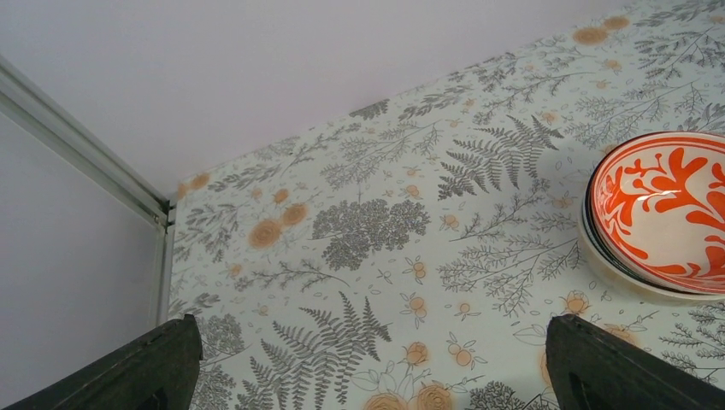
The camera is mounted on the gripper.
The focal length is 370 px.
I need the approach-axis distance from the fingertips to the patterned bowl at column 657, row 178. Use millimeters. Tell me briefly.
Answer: 192 millimeters.
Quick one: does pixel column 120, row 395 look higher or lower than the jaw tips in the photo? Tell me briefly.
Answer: Pixel column 120, row 395 is lower in the photo.
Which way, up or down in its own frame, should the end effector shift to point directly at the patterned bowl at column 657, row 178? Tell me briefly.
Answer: The gripper should go down.
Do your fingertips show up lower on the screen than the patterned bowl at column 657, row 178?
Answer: Yes.
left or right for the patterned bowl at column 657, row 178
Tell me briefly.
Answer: It's right for the patterned bowl at column 657, row 178.
